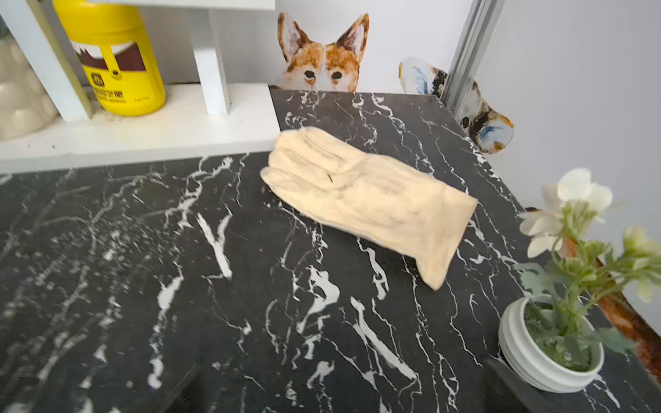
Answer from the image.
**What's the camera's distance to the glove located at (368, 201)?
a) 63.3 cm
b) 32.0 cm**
b) 32.0 cm

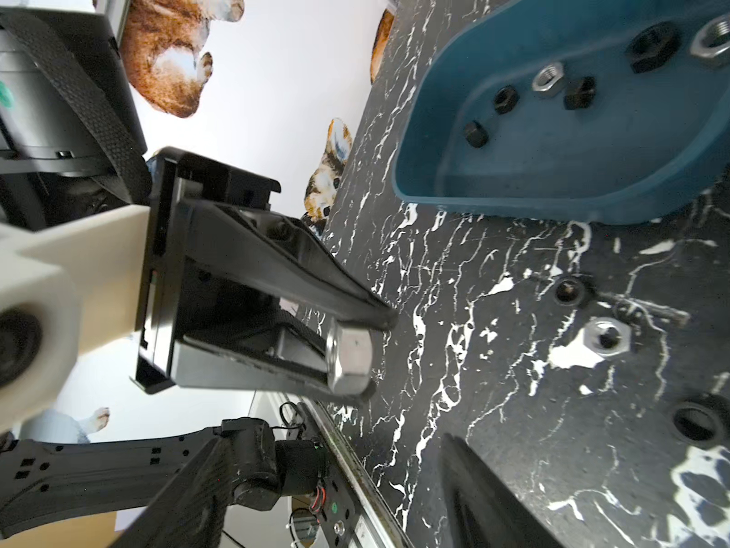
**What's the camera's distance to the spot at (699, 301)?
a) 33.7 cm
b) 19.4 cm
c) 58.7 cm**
b) 19.4 cm

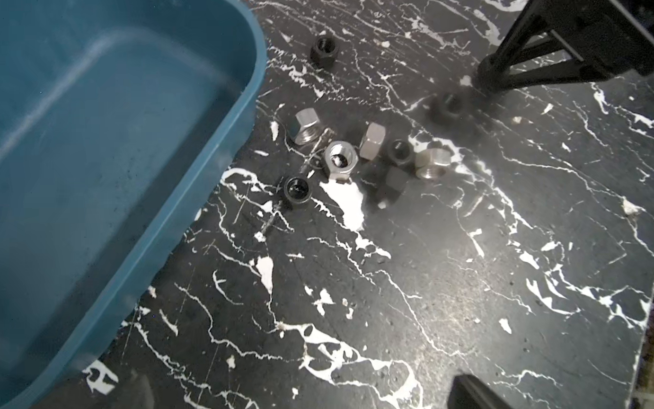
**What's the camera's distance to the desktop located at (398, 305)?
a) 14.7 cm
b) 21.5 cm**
b) 21.5 cm

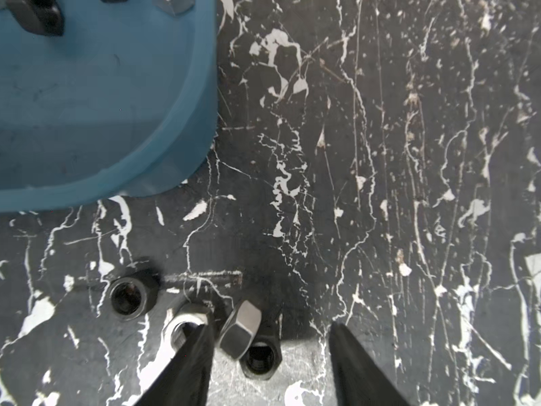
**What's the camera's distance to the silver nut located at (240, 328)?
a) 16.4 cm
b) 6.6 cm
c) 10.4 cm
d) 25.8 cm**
c) 10.4 cm

